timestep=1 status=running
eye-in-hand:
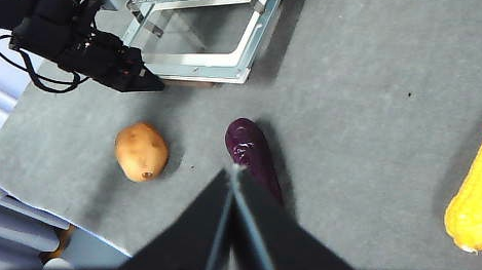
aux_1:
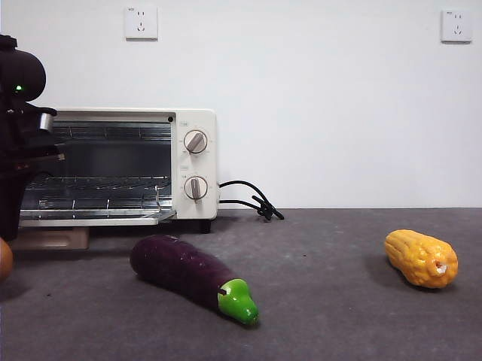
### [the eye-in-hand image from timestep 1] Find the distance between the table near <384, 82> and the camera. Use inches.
It's roughly 19.6 inches from the lens.

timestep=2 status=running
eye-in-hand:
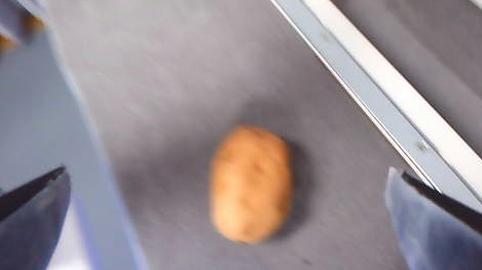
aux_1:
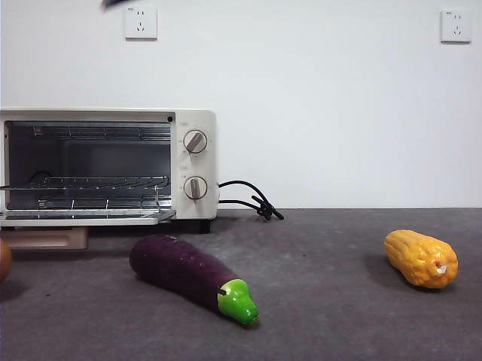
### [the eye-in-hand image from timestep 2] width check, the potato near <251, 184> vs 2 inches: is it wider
Yes.

